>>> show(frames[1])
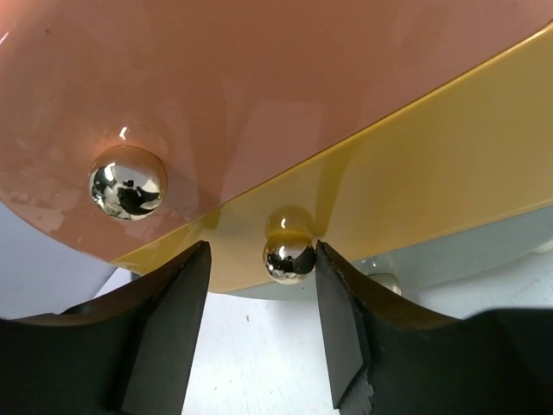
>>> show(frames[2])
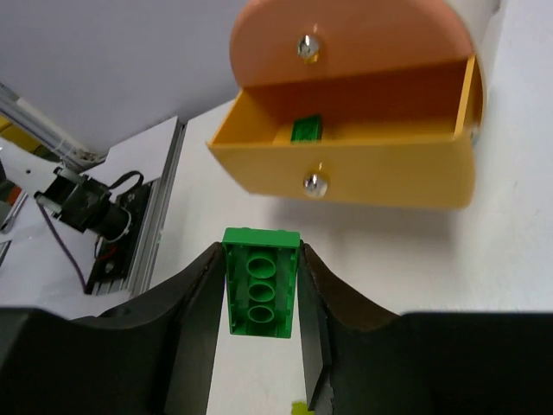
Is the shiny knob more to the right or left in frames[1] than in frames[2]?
left
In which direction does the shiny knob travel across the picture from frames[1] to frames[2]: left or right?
right
